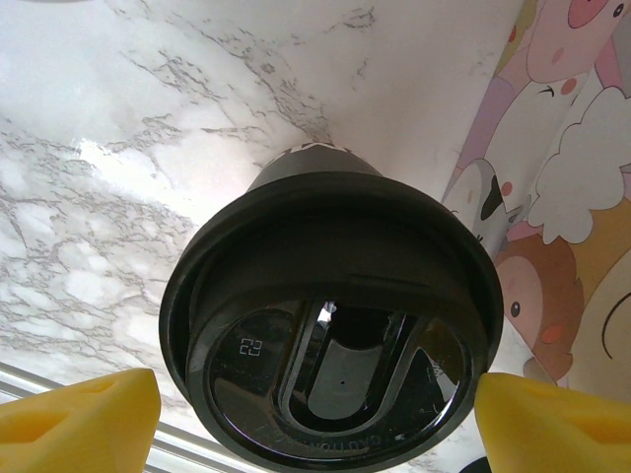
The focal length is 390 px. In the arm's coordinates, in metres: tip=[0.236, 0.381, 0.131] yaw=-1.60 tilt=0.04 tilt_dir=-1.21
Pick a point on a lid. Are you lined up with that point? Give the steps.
Lid: at (331, 335)
Where the gripper would land: (317, 389)
Error right in the image ≈ 0.003 m
Error up in the image ≈ 0.019 m
Image right, in the arm's axes = (cos(yaw), sin(yaw)) = (cos(-1.60), sin(-1.60)) = (-0.029, -1.000)
Image up, in the arm's axes = (-sin(yaw), cos(yaw)) = (1.000, -0.029)
Move = error right * image right + error up * image up = 0.003 * (-0.029, -1.000) + 0.019 * (1.000, -0.029) = (0.019, -0.004) m
New position = tip + move = (0.236, 0.381) + (0.019, -0.004) = (0.255, 0.377) m
Length of the move = sqrt(0.019^2 + (-0.004)^2) = 0.019 m
Lined up (within 0.02 m)? 0.019 < 0.02, so yes
